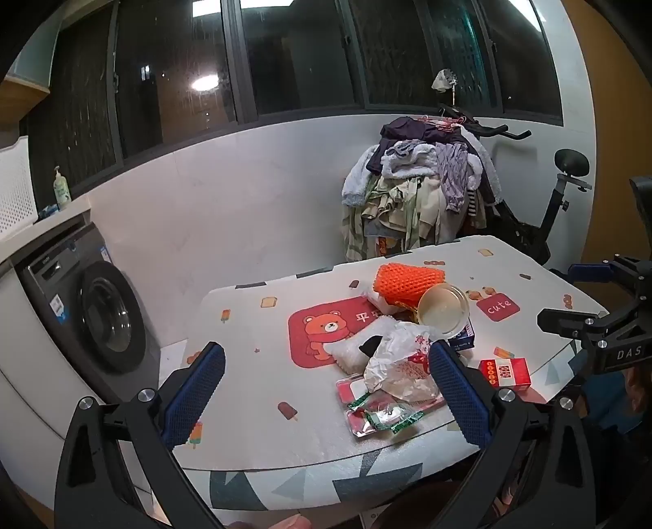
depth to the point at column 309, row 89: 47.6 in
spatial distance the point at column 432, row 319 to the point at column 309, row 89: 57.0 in
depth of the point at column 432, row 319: 15.1 in
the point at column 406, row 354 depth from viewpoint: 12.7 in
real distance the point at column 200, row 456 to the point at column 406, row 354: 14.0 in
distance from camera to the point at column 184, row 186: 39.3 in
